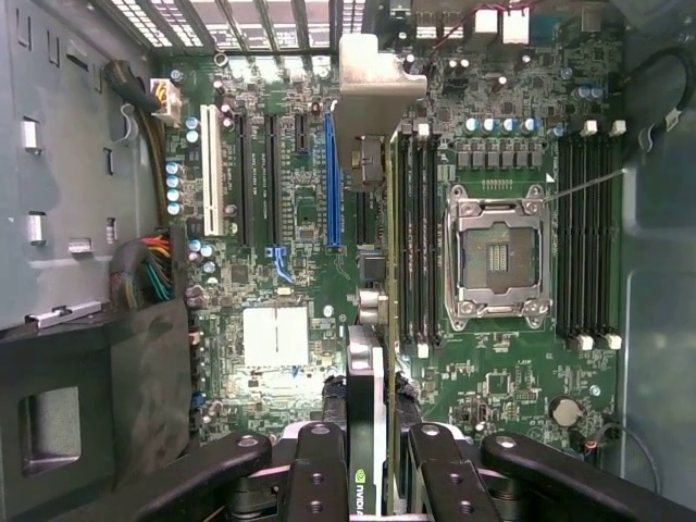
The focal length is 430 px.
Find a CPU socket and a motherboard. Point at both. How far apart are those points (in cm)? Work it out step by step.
CPU socket: at (496, 245), depth: about 30.6 cm
Motherboard: at (506, 280), depth: about 30.7 cm
Difference across the image: about 2.6 cm
Depth difference = 30.7 - 30.6 = 0.1 cm
Total distance = sqrt(difference across the image^2 + depth difference^2) = sqrt(2.6^2 + 0.1^2) = 2.6 cm
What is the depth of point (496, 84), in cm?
29.7
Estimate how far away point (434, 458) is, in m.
0.093
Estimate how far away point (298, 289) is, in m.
0.311
